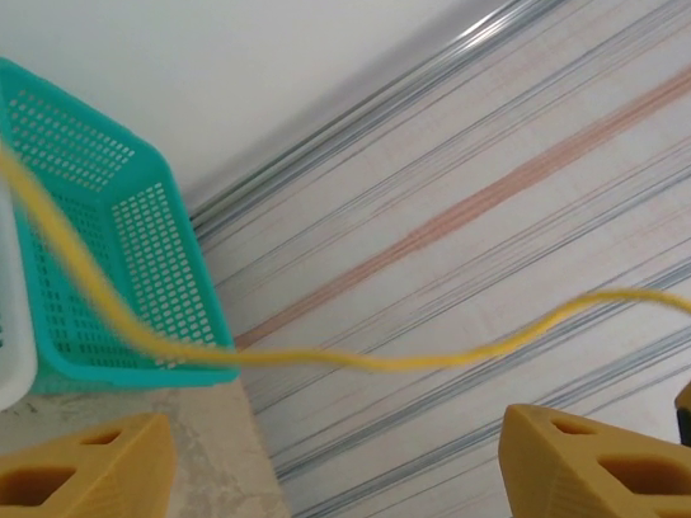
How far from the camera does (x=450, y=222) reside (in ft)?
2.575

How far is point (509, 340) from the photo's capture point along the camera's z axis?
0.676 metres

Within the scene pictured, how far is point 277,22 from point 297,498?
716mm

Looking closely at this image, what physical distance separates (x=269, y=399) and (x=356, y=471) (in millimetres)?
182

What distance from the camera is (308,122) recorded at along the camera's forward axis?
89.8cm

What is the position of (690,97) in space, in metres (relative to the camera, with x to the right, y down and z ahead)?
(0.486, -0.229, 0.704)

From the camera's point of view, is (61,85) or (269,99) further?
(269,99)

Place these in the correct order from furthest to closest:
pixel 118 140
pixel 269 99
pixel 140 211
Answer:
1. pixel 269 99
2. pixel 140 211
3. pixel 118 140

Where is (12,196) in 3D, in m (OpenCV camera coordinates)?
(-0.274, -0.052, 0.393)

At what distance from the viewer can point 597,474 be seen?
0.068 meters

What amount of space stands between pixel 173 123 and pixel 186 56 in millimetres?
130

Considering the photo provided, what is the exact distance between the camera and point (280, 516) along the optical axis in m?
0.676

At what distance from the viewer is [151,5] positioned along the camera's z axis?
590 millimetres

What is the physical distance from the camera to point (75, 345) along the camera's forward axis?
1.662 ft

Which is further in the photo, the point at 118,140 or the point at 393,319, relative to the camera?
the point at 393,319

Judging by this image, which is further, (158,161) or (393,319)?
(393,319)

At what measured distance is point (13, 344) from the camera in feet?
1.085

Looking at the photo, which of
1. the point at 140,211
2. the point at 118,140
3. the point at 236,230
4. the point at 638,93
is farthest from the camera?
the point at 236,230

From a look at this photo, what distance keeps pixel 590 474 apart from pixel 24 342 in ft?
1.217

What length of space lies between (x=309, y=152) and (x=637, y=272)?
542 mm

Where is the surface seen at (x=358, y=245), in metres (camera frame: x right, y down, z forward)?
(0.022, -0.023, 0.829)

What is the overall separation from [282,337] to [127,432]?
76.9cm

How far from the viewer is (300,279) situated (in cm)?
85.2
